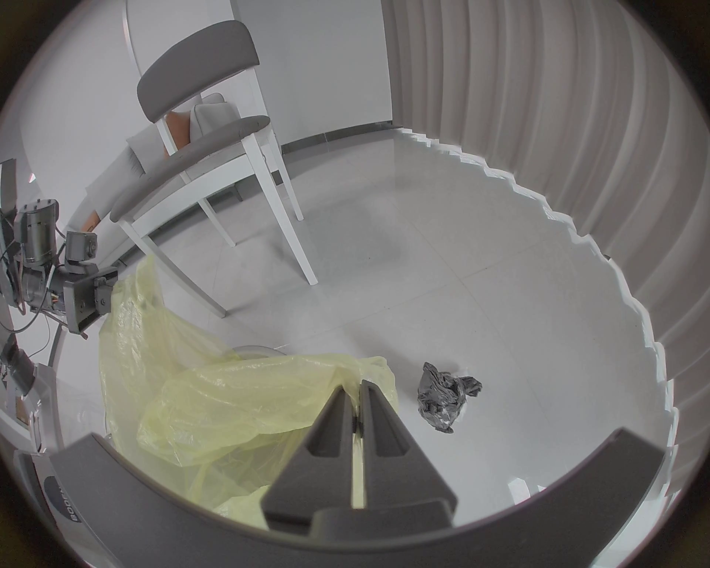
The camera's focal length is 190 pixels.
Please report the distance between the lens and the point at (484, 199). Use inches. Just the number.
28.5

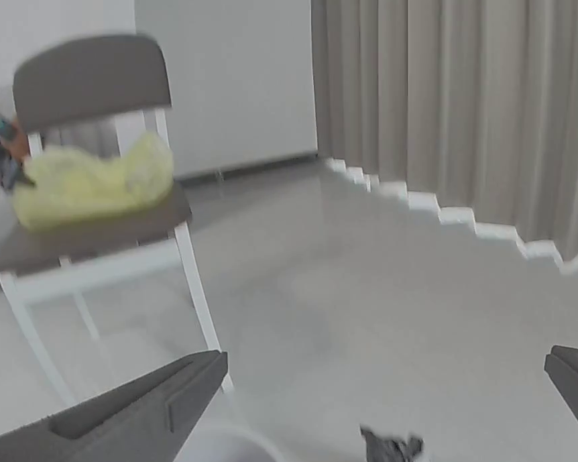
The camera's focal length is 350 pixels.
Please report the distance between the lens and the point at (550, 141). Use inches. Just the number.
35.5

